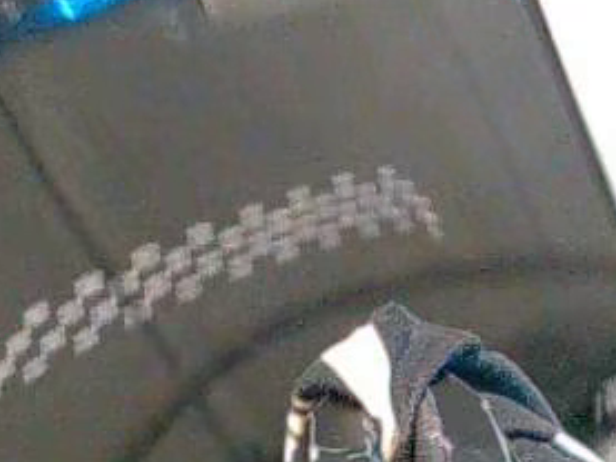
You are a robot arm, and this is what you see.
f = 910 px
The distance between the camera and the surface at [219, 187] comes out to 35.1 centimeters.
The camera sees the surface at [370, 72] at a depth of 36.5 centimeters.
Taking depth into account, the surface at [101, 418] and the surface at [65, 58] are 13.8 centimeters apart.
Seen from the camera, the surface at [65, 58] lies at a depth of 33.4 centimeters.
